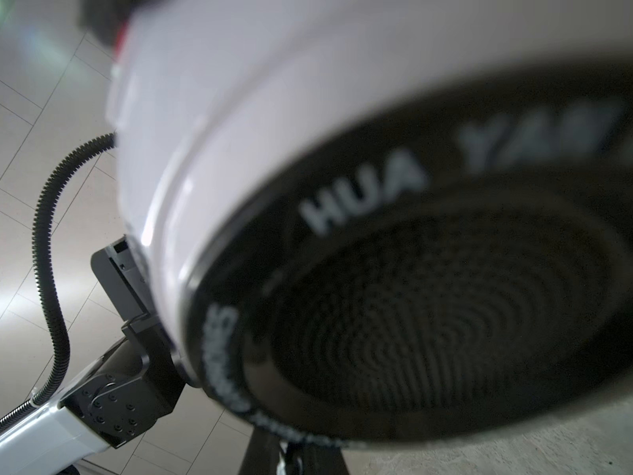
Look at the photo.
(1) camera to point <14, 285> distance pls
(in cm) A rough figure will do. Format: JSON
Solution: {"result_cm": 53}
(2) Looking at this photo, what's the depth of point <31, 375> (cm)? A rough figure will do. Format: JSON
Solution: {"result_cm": 53}
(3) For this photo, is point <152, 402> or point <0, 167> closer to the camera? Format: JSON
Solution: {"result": "point <152, 402>"}
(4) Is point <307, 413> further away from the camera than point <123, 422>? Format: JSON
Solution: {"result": false}
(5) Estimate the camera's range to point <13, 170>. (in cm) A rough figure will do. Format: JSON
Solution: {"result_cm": 53}
